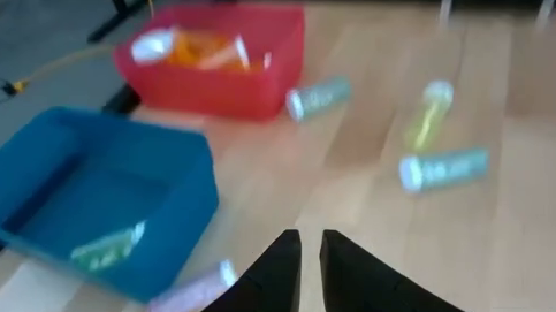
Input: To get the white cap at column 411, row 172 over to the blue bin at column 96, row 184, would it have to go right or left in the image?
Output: Left
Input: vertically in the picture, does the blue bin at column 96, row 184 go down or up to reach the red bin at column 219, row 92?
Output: Up
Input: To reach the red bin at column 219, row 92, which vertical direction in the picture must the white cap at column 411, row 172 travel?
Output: Up
